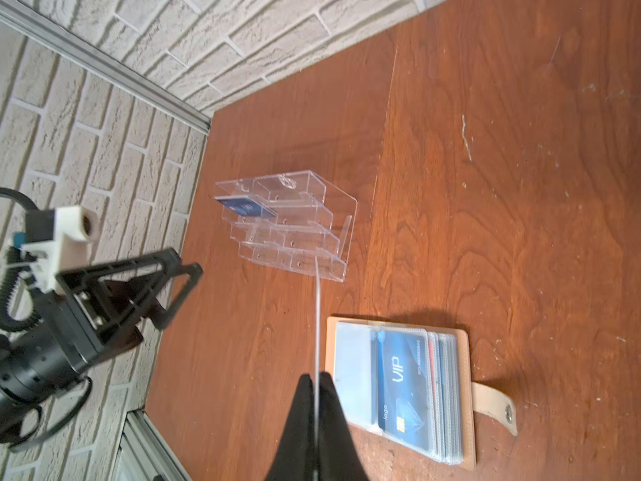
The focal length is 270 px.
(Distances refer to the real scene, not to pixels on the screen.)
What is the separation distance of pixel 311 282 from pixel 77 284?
0.248 metres

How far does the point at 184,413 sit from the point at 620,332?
0.633 metres

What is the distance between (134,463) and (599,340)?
0.836 m

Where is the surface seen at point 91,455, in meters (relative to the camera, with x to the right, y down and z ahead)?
(-0.523, 0.457, 0.615)

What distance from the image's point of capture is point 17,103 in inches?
19.62

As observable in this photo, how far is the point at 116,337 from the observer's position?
0.214 metres

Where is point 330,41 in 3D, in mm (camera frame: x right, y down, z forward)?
(16, -298, 428)

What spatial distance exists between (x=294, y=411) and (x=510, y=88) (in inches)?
12.96

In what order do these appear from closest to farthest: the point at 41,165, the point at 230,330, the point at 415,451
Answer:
1. the point at 415,451
2. the point at 230,330
3. the point at 41,165

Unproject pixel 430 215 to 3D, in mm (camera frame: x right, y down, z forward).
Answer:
(119, -26, 293)

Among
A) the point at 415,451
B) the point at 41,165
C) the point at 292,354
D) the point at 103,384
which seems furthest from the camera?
the point at 103,384

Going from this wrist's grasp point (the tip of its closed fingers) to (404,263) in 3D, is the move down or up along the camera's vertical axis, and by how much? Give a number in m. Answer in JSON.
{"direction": "up", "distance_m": 0.025}

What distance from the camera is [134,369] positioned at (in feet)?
2.187

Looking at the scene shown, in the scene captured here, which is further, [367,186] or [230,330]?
[230,330]

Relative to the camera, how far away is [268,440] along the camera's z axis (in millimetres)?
379

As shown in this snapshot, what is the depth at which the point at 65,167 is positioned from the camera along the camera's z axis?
1.813ft

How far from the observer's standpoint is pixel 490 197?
0.260m

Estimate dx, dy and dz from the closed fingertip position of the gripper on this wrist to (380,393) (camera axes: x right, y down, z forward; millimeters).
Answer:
(60, 91, 174)

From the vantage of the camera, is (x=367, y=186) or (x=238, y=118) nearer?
(x=367, y=186)

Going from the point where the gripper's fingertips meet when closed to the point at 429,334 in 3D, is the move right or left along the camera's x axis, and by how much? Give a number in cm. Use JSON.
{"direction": "right", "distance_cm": 10.0}

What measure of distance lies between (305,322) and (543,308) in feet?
0.848

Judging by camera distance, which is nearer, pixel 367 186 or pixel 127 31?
pixel 367 186

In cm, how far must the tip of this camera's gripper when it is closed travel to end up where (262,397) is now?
35.9

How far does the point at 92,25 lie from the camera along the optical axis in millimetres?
502

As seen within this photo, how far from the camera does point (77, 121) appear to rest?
0.563 m

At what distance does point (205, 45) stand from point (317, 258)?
0.441 m

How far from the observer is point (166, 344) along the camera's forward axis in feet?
2.063
